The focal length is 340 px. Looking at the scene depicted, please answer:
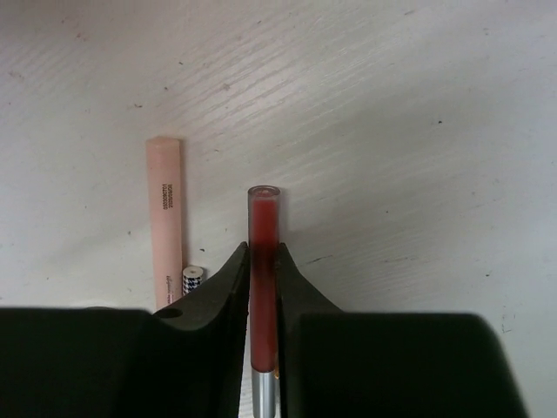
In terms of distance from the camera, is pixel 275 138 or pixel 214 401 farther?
pixel 275 138

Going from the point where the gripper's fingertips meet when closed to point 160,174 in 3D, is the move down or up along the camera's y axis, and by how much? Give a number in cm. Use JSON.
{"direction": "up", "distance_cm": 3.2}

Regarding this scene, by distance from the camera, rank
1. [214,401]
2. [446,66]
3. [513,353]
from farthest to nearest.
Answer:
1. [513,353]
2. [446,66]
3. [214,401]

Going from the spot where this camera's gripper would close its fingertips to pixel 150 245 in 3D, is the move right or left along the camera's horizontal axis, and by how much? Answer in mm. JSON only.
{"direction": "left", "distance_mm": 53}

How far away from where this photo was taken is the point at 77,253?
0.167m

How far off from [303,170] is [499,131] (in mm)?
71

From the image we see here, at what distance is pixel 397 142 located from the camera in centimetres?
12.5

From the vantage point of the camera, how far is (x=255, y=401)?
0.600ft

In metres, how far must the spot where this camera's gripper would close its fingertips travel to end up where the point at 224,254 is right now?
0.019

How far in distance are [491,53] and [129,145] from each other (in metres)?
0.136

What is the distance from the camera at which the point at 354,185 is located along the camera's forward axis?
0.134m

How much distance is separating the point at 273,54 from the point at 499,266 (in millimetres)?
123

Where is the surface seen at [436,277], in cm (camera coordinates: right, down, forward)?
(6.8, 2.7, 14.6)

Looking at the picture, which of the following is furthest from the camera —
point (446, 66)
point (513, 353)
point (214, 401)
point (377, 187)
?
point (513, 353)

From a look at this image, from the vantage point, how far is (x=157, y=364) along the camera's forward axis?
0.045m

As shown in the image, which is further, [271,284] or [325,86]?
[271,284]

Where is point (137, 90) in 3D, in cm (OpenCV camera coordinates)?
(-5.4, -4.7, 13.0)

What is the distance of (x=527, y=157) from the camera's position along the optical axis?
0.121m

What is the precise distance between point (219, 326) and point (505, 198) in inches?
4.64

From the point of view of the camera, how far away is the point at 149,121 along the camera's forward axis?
0.440ft

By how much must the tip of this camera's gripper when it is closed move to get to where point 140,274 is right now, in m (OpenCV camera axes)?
(-0.062, 0.013, 0.018)

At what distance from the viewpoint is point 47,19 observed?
0.405 feet

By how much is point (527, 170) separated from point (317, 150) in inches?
3.03

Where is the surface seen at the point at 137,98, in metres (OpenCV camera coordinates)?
(-0.055, -0.045, 0.131)

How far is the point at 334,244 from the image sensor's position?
14.6cm

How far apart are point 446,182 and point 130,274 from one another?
0.486 ft

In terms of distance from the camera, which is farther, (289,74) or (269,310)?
(269,310)
